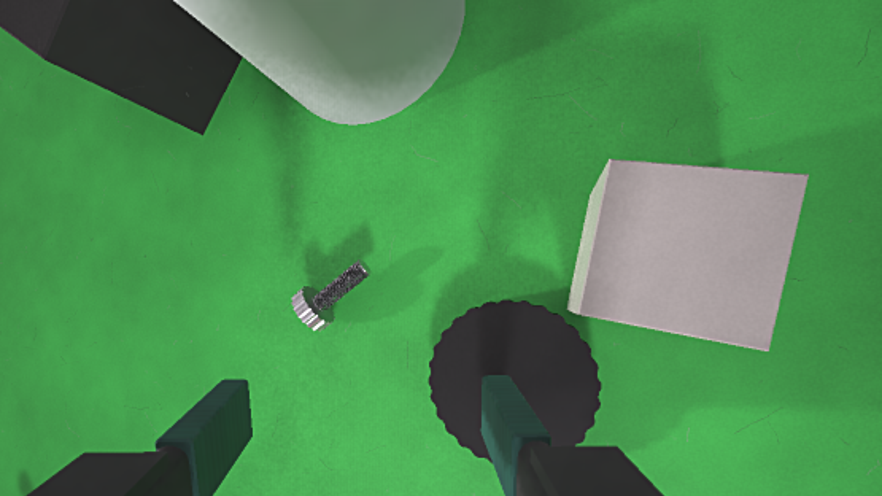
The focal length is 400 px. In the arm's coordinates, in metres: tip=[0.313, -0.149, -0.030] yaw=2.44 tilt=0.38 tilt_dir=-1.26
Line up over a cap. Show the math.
Cap: at (526, 358)
Where the gripper would land: (403, 382)
Offset right in the picture ≈ 0.049 m
Offset up in the picture ≈ 0.013 m
Picture right, in the arm's axes = (cos(yaw), sin(yaw)) = (cos(2.44), sin(2.44)) = (-0.764, 0.645)
Picture up, in the arm's axes = (-sin(yaw), cos(yaw)) = (-0.645, -0.764)
Move = offset right × picture right + offset up × picture up = 0.049 × (-0.764, 0.645) + 0.013 × (-0.645, -0.764) = (-0.046, 0.022) m
Goal = tip + move = (0.313, -0.149) + (-0.046, 0.022) = (0.267, -0.127) m
Distance to move = √((-0.046)² + 0.022²) = 0.051 m
Lined up to begin with (within 0.02 m)? 0.051 ≥ 0.02, so no
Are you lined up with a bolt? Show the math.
Bolt: at (318, 304)
Where the gripper would land: (403, 382)
Offset right in the picture ≈ -0.031 m
Offset up in the picture ≈ 0.032 m
Picture right, in the arm's axes = (cos(yaw), sin(yaw)) = (cos(2.44), sin(2.44)) = (-0.764, 0.645)
Picture up, in the arm's axes = (-sin(yaw), cos(yaw)) = (-0.645, -0.764)
Move = offset right × picture right + offset up × picture up = -0.031 × (-0.764, 0.645) + 0.032 × (-0.645, -0.764) = (0.003, -0.044) m
Goal = tip + move = (0.313, -0.149) + (0.003, -0.044) = (0.316, -0.193) m
Distance to move = √(0.003² + (-0.044)²) = 0.044 m
Lined up (within 0.02 m)? 0.044 ≥ 0.02, so no
